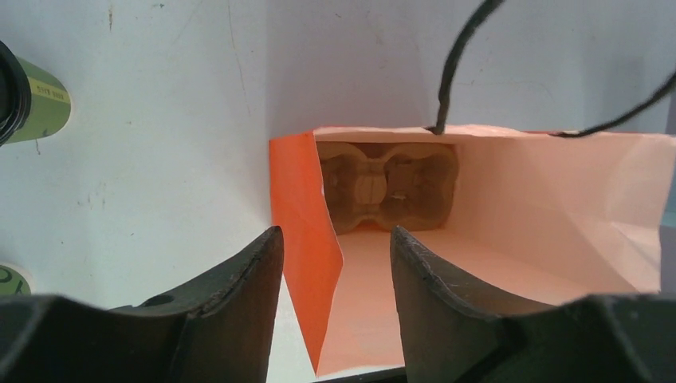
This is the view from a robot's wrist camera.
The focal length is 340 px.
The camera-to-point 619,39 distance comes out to 0.502 meters.
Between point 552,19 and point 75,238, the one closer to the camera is point 75,238.
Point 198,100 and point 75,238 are 0.193 meters apart.
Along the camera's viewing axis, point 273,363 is 0.437 meters out.
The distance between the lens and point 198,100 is 0.365 meters.
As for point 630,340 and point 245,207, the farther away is point 245,207.
